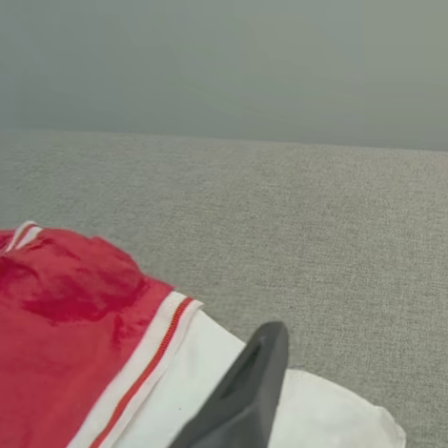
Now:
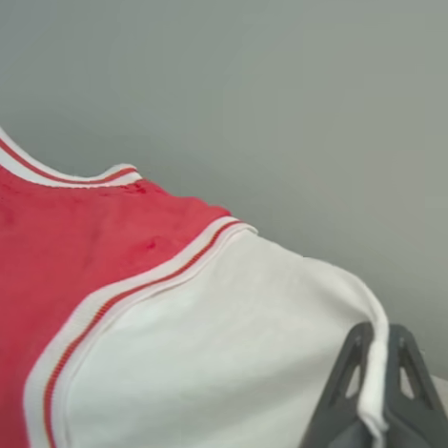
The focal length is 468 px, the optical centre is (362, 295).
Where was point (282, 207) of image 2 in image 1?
[256, 76]
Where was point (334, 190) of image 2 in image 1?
[306, 24]
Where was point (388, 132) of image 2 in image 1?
out of view
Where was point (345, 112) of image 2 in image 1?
out of view
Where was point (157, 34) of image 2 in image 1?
out of view
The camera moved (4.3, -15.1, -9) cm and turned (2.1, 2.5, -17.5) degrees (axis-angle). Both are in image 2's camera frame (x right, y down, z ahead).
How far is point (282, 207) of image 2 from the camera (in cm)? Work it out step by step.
In image 1: (256, 76)
Lens distortion: small
Corrected for the turn = (256, 76) rotated by (-2.1, -2.5, 17.5) degrees = (305, 70)
Shift in y = 70 − 207 = -137 px
Pixels from centre = 70 − 295 = -225 px
Depth = (focal length × move down − pixels from centre × move ahead) / shift = (468 × (-15.1) − (-225) × (-9)) / (-137) = (-7066.8 − 2025) / (-137) = -9091.8 / (-137) = 66.4 cm
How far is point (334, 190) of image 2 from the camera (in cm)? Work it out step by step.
In image 1: (306, 24)
Lens distortion: small
Corrected for the turn = (306, 24) rotated by (-2.1, -2.5, 17.5) degrees = (367, 38)
Shift in y = 38 − 190 = -152 px
Pixels from centre = 38 − 295 = -257 px
Depth = (focal length × move down − pixels from centre × move ahead) / shift = (468 × (-15.1) − (-257) × (-9)) / (-152) = (-7066.8 − 2313) / (-152) = -9379.8 / (-152) = 61.7 cm
